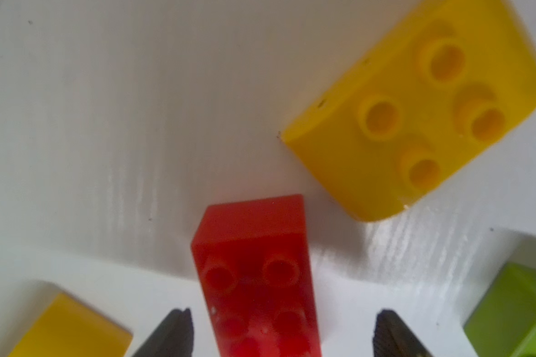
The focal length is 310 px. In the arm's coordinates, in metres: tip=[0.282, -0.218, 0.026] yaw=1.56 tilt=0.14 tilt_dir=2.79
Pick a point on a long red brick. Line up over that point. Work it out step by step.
Long red brick: at (257, 307)
Spot straight below the gripper: (284, 326)
Gap right in the image ≈ -0.008 m
Gap up in the image ≈ 0.016 m
Image right, in the arm's axes = (cos(yaw), sin(yaw)) = (cos(1.56), sin(1.56)) = (0.011, 1.000)
Image up, in the arm's axes = (-sin(yaw), cos(yaw)) = (-1.000, 0.011)
Move = gap right · image right + gap up · image up = -0.008 · (0.011, 1.000) + 0.016 · (-1.000, 0.011) = (-0.016, -0.008) m
Target = tip + move = (0.282, -0.218) + (-0.016, -0.008) = (0.266, -0.226) m
Distance to move = √((-0.016)² + (-0.008)²) = 0.018 m
Already lined up (within 0.02 m)? 0.018 < 0.02, so yes
